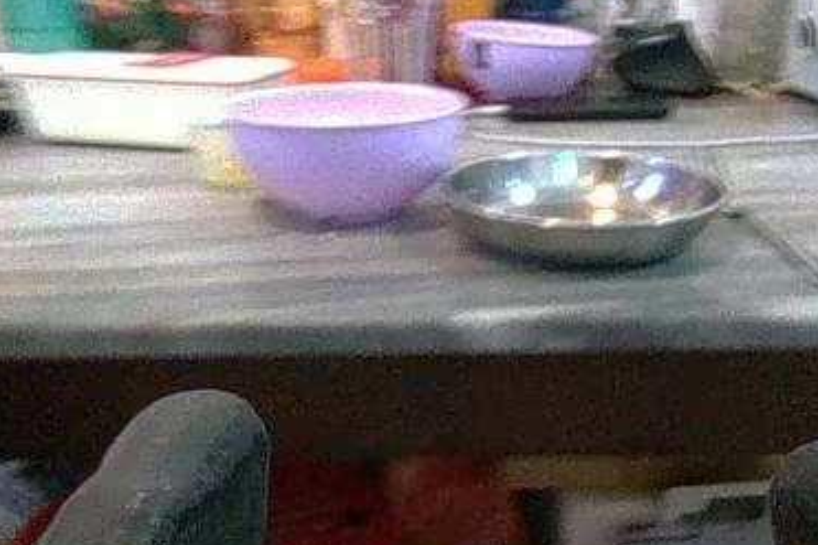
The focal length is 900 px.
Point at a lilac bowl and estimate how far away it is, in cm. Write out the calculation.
Location: (342, 155)
Endpoints: (237, 153), (455, 153)
Apparent size = 455 - 237 = 218 px
Physical size: about 12.2 cm
Depth = focal length * physical size / apparent size = 900 * 12.2 / 218 = 50.4 cm
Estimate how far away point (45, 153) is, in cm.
69.8
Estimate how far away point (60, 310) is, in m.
0.402
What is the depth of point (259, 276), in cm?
44.1
